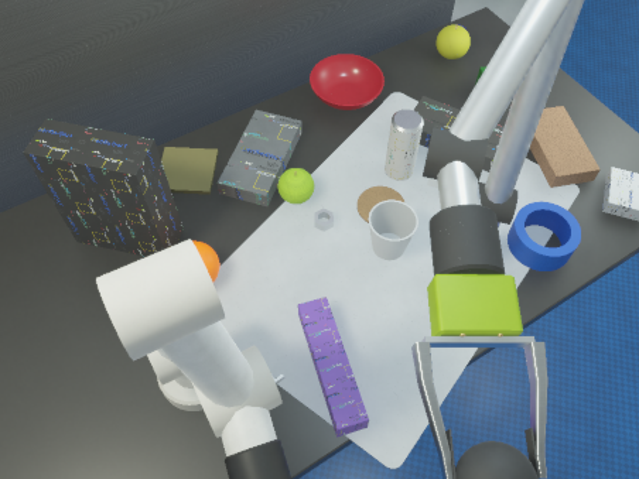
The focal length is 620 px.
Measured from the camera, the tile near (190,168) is 110.8 centimetres away.
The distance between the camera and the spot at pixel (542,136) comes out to 112.2 centimetres.
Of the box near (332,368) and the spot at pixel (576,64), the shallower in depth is the box near (332,368).
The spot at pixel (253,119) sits 114.1 centimetres from the camera.
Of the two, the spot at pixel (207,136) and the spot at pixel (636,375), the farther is the spot at pixel (636,375).
